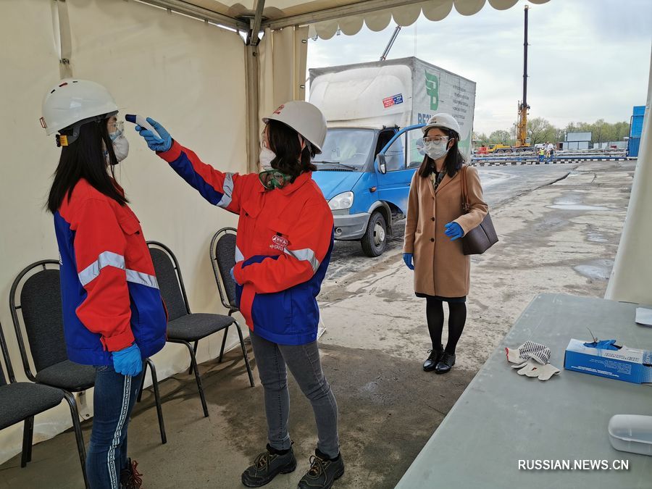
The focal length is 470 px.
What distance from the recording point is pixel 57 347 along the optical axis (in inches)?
94.7

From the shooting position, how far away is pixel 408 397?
119 inches

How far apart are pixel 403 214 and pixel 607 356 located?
6.53 m

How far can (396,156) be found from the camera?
7.63m

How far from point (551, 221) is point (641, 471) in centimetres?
990

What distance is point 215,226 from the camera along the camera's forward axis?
3631 mm

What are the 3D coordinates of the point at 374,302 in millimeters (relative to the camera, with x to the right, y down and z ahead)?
(521, 626, 5129)

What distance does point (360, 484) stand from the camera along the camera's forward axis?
2197 mm

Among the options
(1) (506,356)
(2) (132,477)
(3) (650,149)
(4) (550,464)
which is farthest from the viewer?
(3) (650,149)

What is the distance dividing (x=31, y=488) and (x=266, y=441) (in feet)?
3.61

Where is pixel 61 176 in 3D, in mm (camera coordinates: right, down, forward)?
(-887, -229, 1595)

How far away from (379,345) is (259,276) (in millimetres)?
2329

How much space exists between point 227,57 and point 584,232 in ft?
25.1

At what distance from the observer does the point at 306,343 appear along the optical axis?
6.31ft

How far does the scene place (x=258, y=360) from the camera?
2.07 meters

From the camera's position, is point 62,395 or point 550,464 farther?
point 62,395

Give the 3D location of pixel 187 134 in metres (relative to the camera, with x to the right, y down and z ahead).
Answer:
(-0.95, -0.76, 3.26)

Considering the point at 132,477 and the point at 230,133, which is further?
the point at 230,133

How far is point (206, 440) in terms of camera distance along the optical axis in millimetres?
2568

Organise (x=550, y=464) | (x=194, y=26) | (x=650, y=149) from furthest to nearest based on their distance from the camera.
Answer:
(x=194, y=26), (x=650, y=149), (x=550, y=464)

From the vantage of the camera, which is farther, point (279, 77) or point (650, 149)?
point (279, 77)

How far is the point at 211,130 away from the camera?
346 centimetres

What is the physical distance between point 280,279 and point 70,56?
1.77 meters
